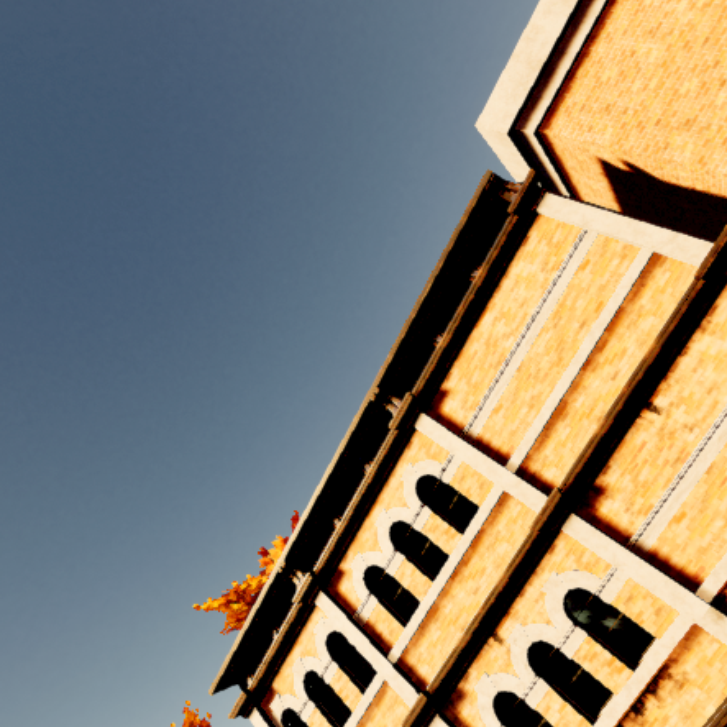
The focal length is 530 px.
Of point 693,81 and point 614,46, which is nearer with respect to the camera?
point 693,81

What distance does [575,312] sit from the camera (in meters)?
8.15

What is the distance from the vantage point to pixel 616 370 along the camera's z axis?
304 inches

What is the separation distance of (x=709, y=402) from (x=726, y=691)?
3.53 metres

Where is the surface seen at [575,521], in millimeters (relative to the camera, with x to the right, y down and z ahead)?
(2995, 2261, 7515)

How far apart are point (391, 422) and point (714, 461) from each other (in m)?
4.58

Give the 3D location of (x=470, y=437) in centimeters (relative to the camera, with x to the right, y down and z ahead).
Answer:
(175, 125, 870)

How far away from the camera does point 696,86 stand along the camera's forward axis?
782cm

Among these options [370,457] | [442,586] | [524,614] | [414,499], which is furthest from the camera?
[370,457]

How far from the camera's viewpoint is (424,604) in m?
8.59

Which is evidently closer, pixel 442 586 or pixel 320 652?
pixel 442 586

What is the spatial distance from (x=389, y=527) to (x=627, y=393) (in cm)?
441

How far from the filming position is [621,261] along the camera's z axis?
792cm

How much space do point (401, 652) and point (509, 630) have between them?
195 cm

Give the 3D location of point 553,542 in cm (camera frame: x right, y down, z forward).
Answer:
(279, 266, 776)

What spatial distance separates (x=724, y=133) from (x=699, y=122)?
37cm

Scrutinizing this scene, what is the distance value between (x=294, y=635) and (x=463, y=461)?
4.92 metres

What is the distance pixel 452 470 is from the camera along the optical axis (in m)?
8.78

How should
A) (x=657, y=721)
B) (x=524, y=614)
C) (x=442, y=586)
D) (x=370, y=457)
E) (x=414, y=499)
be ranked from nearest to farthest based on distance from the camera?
(x=657, y=721), (x=524, y=614), (x=442, y=586), (x=414, y=499), (x=370, y=457)

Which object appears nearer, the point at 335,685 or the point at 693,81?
the point at 693,81

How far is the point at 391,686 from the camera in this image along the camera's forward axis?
338 inches

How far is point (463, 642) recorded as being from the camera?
8048 mm

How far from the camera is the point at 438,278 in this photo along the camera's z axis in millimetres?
9183
